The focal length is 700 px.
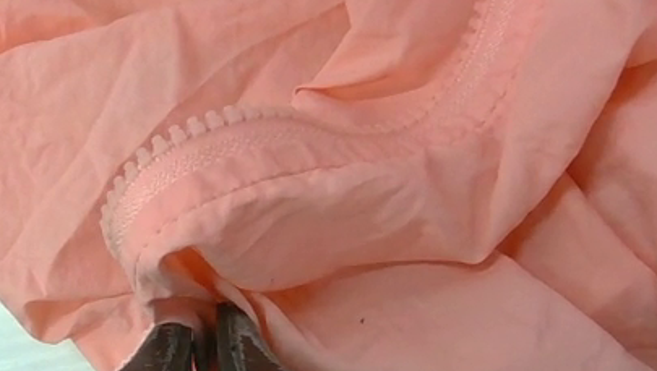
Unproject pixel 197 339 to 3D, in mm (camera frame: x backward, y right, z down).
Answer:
(-128, -25, 29)

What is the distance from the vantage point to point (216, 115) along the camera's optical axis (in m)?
0.148

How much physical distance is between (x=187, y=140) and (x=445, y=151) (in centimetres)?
5.2

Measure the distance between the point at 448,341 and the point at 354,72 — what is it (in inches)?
2.40

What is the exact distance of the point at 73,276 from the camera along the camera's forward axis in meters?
0.168

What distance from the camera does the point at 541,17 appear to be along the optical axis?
0.147 m

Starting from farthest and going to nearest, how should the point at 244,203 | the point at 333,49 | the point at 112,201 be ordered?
the point at 333,49 > the point at 112,201 > the point at 244,203

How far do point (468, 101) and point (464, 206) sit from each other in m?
0.023

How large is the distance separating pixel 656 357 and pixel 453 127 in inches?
2.44

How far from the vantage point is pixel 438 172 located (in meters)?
0.141

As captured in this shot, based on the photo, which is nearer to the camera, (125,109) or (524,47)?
(524,47)

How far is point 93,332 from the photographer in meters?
0.177

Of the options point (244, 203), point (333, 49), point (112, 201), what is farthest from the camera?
point (333, 49)

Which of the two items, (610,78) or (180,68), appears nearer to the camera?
(610,78)

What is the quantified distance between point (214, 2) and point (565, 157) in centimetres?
9.1

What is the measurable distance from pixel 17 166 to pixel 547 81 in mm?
131

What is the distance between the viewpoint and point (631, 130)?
143mm

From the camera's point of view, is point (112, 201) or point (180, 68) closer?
point (112, 201)

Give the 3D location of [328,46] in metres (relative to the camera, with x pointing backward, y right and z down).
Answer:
(-0.176, -0.001, -0.034)

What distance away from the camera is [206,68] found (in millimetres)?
176

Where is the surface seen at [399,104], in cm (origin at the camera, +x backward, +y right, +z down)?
(-15.8, 1.5, -1.7)

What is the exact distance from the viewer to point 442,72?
15.8 cm

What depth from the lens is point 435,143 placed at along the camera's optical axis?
0.483ft
